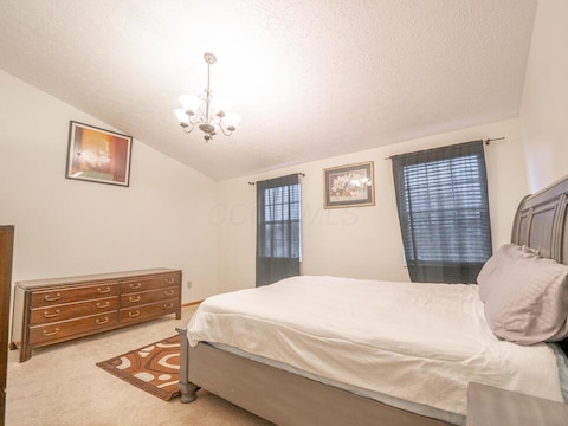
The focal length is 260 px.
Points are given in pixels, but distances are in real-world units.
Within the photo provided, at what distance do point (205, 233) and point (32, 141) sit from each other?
99.8 inches

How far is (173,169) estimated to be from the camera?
4242 mm

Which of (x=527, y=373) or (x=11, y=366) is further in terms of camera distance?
(x=11, y=366)

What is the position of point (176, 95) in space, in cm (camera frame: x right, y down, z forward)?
(-116, -127, 283)

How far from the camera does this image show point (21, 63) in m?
2.66

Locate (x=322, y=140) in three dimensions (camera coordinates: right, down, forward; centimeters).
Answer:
(48, -91, 331)

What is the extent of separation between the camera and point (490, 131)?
267 cm

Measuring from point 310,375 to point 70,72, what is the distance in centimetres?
354

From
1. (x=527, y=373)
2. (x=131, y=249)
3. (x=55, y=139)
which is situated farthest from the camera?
(x=131, y=249)

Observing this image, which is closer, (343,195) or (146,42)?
(146,42)

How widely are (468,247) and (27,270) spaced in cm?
458

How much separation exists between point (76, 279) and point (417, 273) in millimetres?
3709

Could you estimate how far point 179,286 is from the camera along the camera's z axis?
11.9 feet

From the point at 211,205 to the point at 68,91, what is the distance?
2.50m

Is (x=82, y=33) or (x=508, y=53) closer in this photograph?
(x=508, y=53)

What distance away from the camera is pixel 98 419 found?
1.63m

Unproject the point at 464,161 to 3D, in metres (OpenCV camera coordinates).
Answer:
(1.85, -0.53, 2.70)

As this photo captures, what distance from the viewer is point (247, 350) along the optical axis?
1502 mm

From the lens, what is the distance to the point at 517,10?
1.63 meters

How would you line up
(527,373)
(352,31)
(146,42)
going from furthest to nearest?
(146,42), (352,31), (527,373)

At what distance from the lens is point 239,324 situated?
1.55m

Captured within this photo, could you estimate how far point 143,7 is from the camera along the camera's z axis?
1.97m

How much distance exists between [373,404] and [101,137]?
13.3 ft
